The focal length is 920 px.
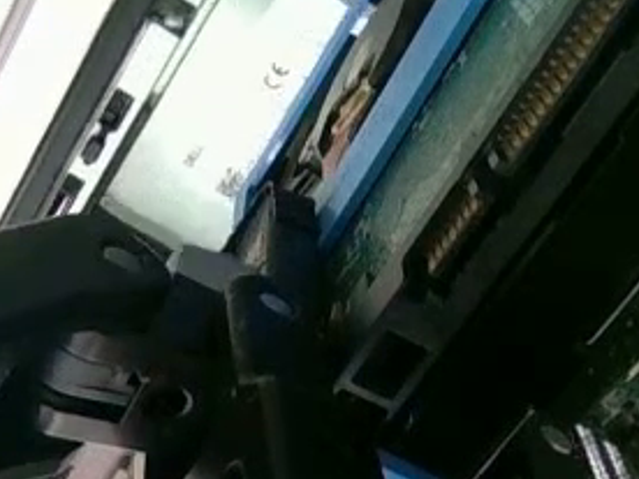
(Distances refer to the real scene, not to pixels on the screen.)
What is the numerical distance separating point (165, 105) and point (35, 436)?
0.21 metres

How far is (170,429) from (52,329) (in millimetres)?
21

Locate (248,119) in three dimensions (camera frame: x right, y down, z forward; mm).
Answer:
(-23, -38, 304)

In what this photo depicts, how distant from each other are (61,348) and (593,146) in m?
0.07

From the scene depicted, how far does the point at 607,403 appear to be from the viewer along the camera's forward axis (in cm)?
52.3

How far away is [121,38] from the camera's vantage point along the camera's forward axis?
11.09 inches

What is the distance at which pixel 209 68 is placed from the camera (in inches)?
11.66

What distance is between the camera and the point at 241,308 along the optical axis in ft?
0.37

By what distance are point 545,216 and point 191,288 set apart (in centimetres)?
4.4

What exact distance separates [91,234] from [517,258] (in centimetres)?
5.2

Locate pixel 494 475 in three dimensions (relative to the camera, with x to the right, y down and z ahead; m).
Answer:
(0.023, 0.031, 0.120)

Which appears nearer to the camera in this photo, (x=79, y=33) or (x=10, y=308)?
(x=10, y=308)

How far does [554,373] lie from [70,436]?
62 millimetres

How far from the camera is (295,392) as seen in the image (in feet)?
0.31

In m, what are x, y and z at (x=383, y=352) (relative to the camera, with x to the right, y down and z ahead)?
(0.008, 0.015, 0.120)

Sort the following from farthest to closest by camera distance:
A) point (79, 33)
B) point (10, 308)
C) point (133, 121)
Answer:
point (79, 33) → point (133, 121) → point (10, 308)

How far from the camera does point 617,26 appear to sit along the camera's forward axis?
0.10 metres

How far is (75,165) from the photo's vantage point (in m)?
0.30

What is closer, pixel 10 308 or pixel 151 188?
pixel 10 308

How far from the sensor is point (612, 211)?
111 mm

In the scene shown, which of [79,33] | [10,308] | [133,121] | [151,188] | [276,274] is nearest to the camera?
[10,308]

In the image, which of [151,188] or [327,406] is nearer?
[327,406]

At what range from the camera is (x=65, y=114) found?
290 mm
